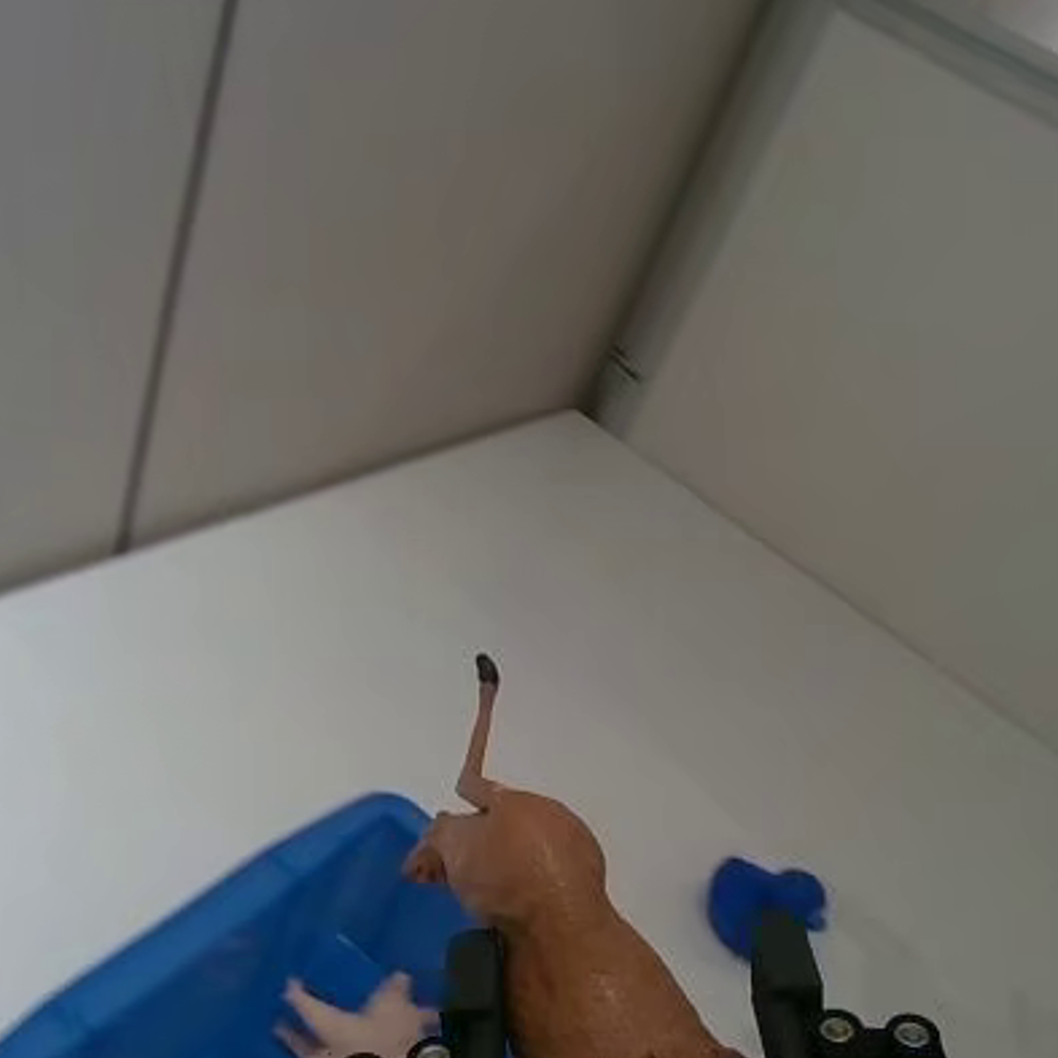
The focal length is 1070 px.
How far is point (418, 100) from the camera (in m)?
0.484
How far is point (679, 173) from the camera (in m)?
0.746
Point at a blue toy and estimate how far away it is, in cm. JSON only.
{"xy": [741, 892], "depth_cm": 46.2}
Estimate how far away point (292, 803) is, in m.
0.427
